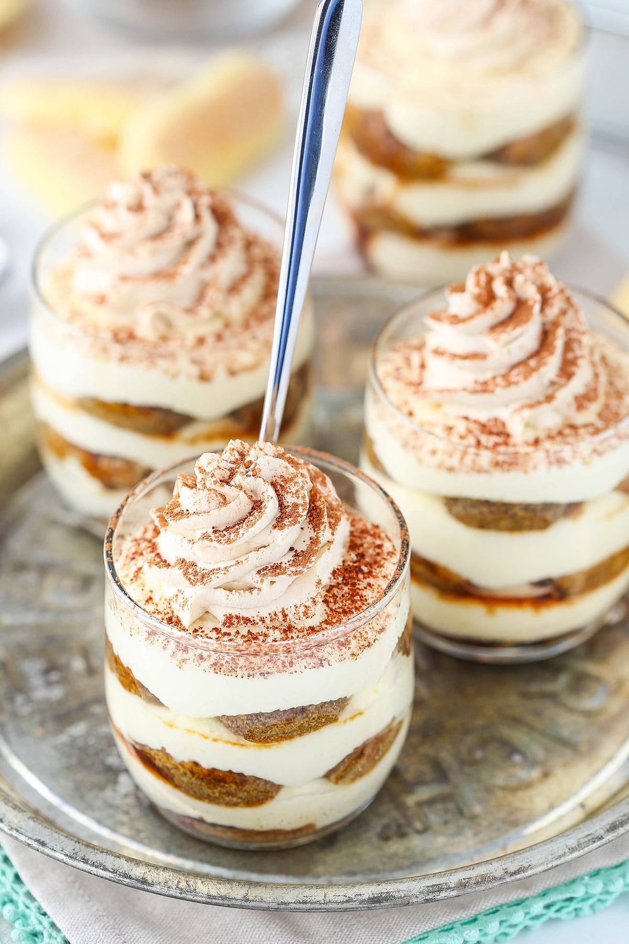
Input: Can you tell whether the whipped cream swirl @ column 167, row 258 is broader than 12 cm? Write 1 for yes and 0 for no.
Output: 0
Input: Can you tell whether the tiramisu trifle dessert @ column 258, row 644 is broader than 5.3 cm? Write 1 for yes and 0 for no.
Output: 1
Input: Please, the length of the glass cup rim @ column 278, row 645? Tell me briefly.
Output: 6.8 cm or so.
